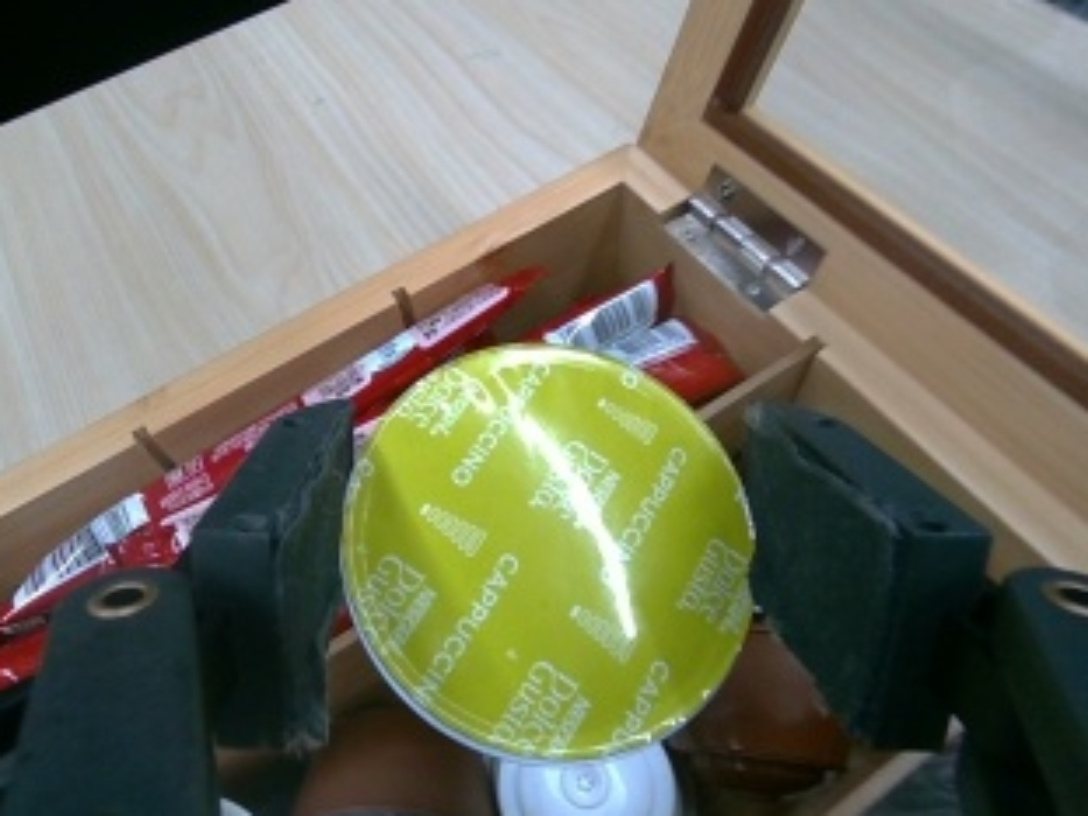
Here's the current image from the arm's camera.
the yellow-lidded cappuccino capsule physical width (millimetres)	45
